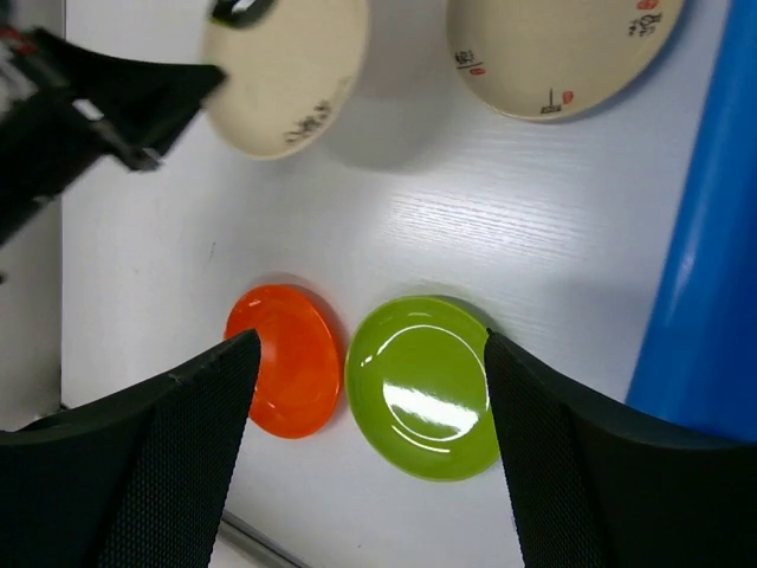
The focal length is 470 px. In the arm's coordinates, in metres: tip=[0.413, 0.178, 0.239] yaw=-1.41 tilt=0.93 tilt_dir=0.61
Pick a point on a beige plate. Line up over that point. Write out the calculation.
Beige plate: pixel (539, 59)
Where the gripper would land: (536, 291)
Gap right in the image ≈ 0.002 m
Gap up in the image ≈ 0.161 m
Image right, in the arm's axes = (cos(yaw), sin(yaw)) = (cos(-1.41), sin(-1.41)) = (0.160, -0.987)
Image up, in the arm's axes = (-sin(yaw), cos(yaw)) = (0.987, 0.160)
Move = gap right · image right + gap up · image up = 0.002 · (0.160, -0.987) + 0.161 · (0.987, 0.160) = (0.159, 0.024) m
Target = tip + move = (0.413, 0.178) + (0.159, 0.024) = (0.572, 0.202) m
Length of the move = √(0.159² + 0.024²) = 0.161 m
Lined up already (within 0.02 m)? 0.161 ≥ 0.02, so no
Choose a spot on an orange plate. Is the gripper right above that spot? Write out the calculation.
Orange plate: pixel (298, 387)
Where the gripper would land: (536, 291)
Gap right in the image ≈ -0.223 m
Gap up in the image ≈ -0.103 m
Image right, in the arm's axes = (cos(yaw), sin(yaw)) = (cos(-1.41), sin(-1.41)) = (0.160, -0.987)
Image up, in the arm's axes = (-sin(yaw), cos(yaw)) = (0.987, 0.160)
Move = gap right · image right + gap up · image up = -0.223 · (0.160, -0.987) + (-0.103) · (0.987, 0.160) = (-0.137, 0.204) m
Target = tip + move = (0.413, 0.178) + (-0.137, 0.204) = (0.276, 0.382) m
Length of the move = √((-0.137)² + 0.204²) = 0.246 m
Lined up (within 0.02 m)? 0.246 ≥ 0.02, so no
